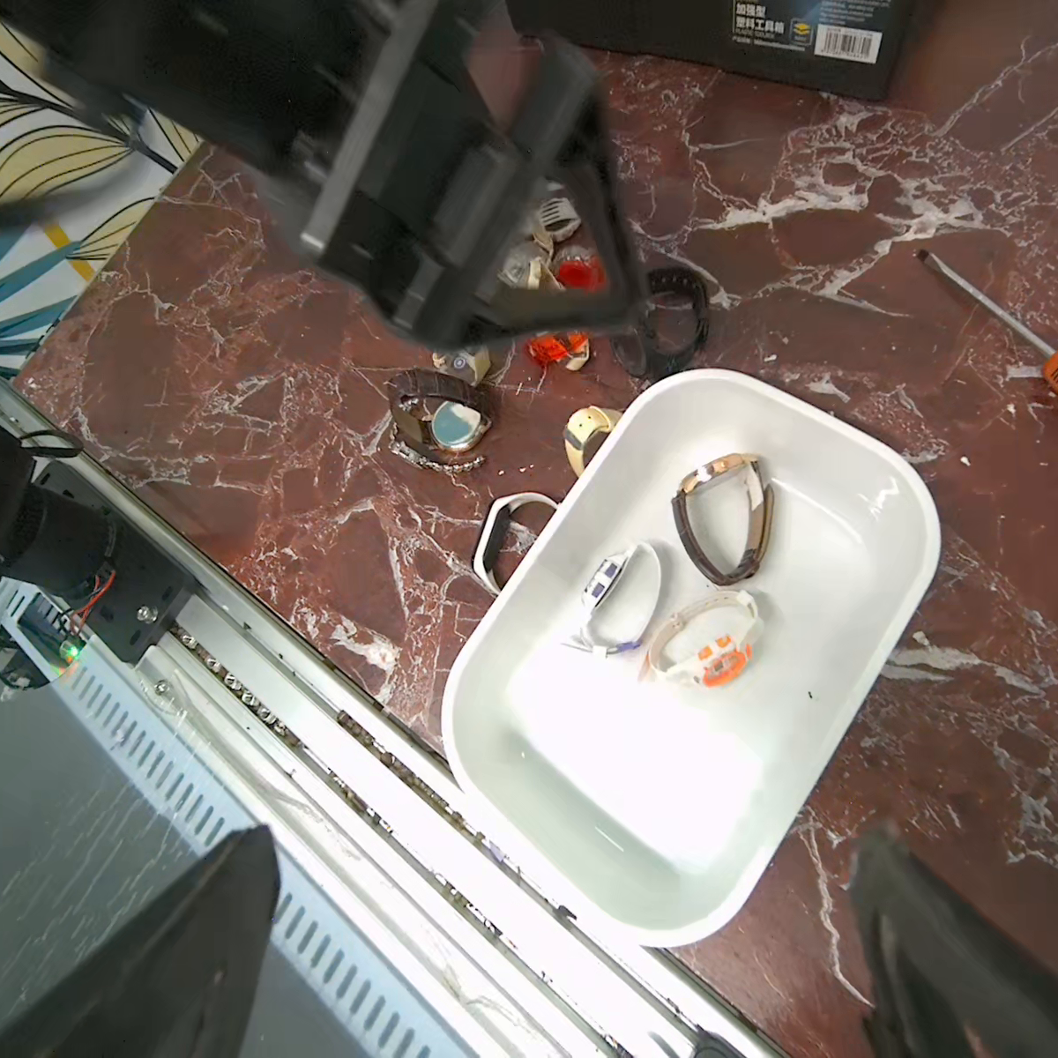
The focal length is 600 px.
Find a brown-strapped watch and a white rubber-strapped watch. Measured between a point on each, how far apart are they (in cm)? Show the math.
Brown-strapped watch: pixel (740, 465), depth ≈ 33.6 cm
White rubber-strapped watch: pixel (717, 659), depth ≈ 30.8 cm
Difference across the image ≈ 9.8 cm
Depth difference = 33.6 − 30.8 = 2.8 cm
Total distance = √(difference across the image² + depth difference²) = √(9.8² + 2.8²) = 10.2 cm
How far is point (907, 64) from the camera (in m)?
0.43
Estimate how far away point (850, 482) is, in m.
0.32
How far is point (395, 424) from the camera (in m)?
0.44
